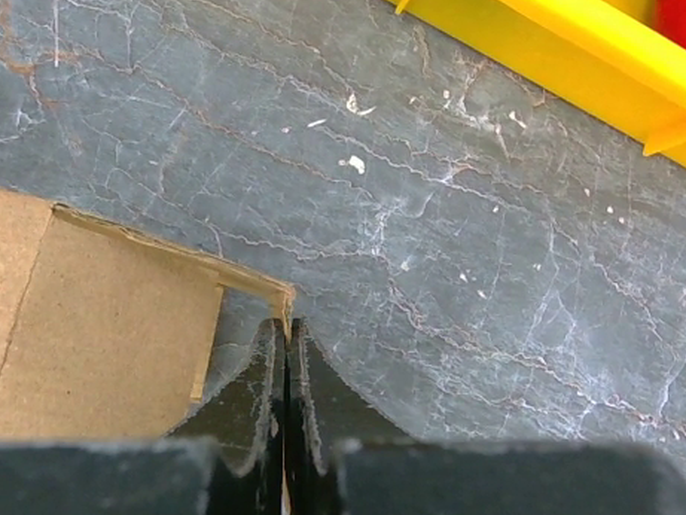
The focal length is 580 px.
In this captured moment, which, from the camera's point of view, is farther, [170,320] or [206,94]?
[206,94]

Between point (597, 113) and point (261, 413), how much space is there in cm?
23.2

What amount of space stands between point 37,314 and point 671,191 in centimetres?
27.1

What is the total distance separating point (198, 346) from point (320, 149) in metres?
0.128

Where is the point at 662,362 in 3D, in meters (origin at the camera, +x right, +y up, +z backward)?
(0.141, -0.046, -0.267)

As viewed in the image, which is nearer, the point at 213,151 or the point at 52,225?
the point at 52,225

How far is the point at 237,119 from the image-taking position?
229 millimetres

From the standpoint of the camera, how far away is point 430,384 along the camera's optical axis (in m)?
0.238

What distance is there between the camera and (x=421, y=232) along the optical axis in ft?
0.800

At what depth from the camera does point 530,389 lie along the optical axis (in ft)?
0.816

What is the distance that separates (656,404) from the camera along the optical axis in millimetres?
264

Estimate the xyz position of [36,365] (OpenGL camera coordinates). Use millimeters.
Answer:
(-61, -21, -110)

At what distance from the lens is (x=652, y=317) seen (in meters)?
0.268

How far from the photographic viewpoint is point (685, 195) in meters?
0.279

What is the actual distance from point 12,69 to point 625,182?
26.1 cm

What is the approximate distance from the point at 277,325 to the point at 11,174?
0.133m

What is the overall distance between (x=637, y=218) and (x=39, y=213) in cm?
24.9

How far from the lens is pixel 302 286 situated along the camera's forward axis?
0.750 feet

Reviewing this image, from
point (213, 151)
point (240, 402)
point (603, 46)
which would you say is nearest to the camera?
point (240, 402)

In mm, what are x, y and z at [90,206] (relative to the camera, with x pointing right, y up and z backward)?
(-95, 19, -211)

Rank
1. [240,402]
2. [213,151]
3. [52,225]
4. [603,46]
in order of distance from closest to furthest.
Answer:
[240,402], [52,225], [603,46], [213,151]

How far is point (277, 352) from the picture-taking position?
4.75 inches

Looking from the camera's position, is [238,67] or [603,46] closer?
[603,46]
